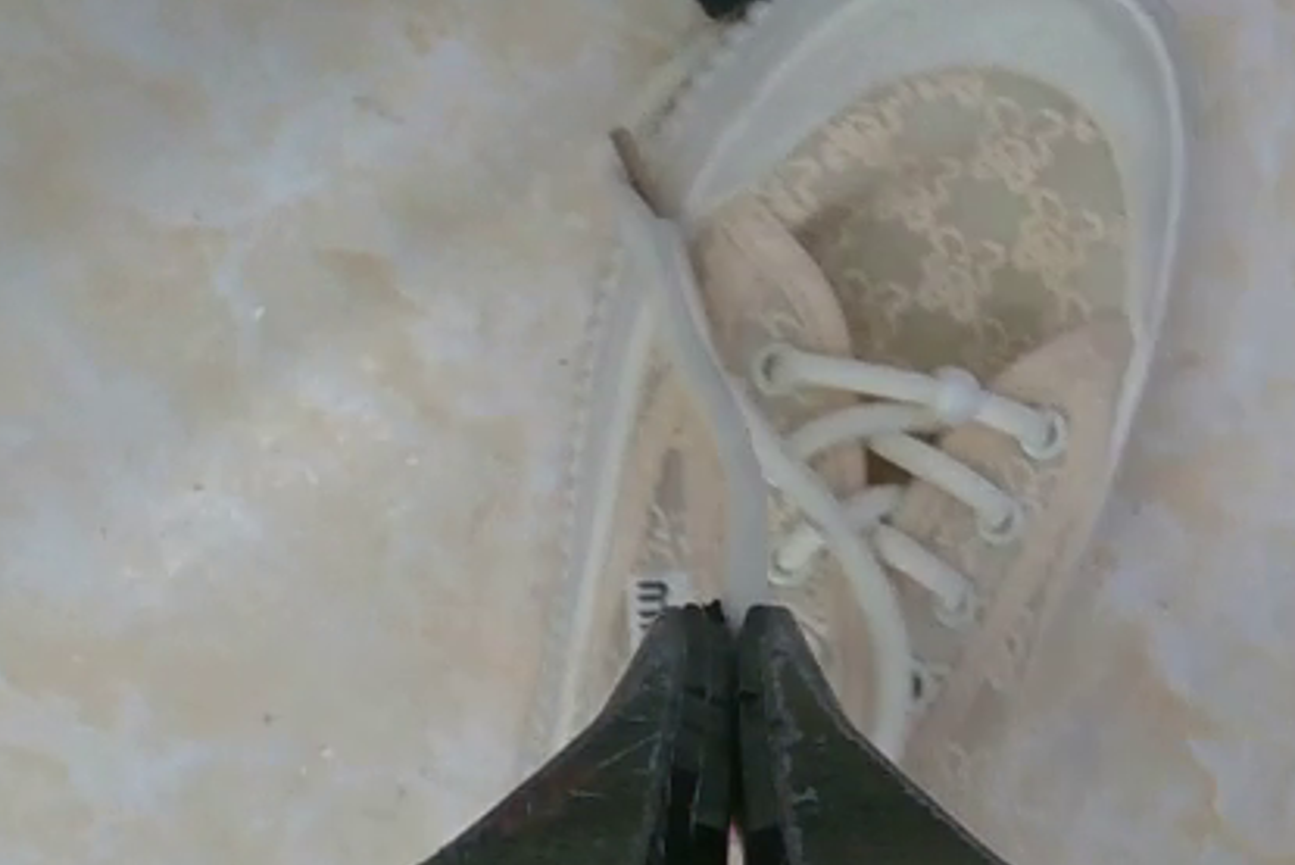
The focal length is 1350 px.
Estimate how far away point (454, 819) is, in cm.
28.1
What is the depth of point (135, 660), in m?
0.270
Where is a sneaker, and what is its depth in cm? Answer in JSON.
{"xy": [872, 345], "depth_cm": 22.7}
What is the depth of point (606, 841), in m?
0.083
